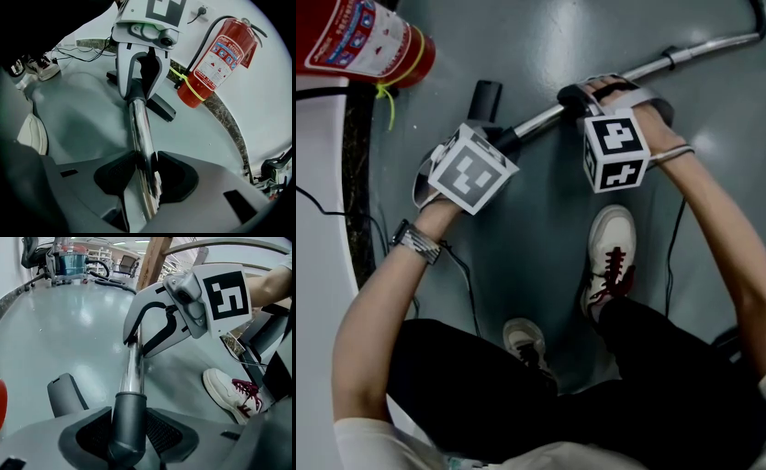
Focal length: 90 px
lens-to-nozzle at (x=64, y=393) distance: 3.5 inches
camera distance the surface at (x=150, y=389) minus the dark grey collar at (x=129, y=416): 3.8 inches
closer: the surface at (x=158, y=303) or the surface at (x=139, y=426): the surface at (x=139, y=426)
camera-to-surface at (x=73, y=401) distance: 3.4 inches
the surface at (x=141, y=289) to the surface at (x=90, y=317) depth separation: 26.5 inches
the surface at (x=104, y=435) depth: 2.3 inches
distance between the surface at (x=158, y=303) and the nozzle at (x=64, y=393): 7.8 inches
